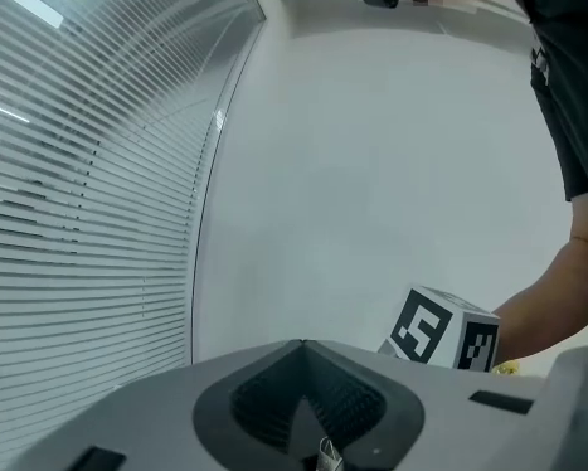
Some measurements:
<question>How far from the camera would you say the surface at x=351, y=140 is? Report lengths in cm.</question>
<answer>60.1 cm</answer>
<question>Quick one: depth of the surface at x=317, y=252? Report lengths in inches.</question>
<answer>23.1 in</answer>
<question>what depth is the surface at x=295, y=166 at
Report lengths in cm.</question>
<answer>63.9 cm</answer>
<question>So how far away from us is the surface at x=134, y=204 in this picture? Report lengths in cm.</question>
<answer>39.4 cm</answer>
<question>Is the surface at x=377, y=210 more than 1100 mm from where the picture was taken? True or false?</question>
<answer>False</answer>
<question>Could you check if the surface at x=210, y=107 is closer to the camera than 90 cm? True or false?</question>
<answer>True</answer>
